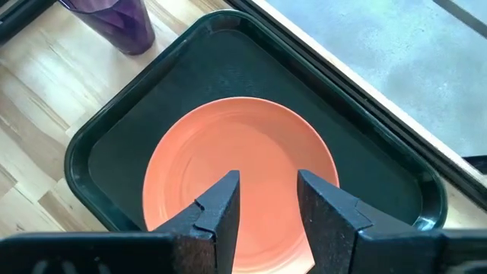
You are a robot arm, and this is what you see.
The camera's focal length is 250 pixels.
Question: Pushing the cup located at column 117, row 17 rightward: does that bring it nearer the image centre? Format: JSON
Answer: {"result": "yes"}

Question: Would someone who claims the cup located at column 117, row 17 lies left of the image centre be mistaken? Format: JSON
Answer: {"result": "no"}

